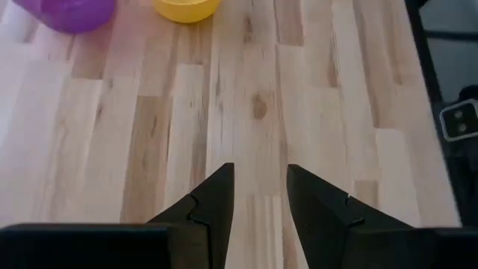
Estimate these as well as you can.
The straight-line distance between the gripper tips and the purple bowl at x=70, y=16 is 31.7 cm.
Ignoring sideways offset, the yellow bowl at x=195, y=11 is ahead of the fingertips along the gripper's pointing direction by 25.2 cm.
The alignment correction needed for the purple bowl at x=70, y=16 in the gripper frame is 21.2 cm left and 9.3 cm up.
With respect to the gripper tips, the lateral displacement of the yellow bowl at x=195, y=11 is 7.0 cm left.
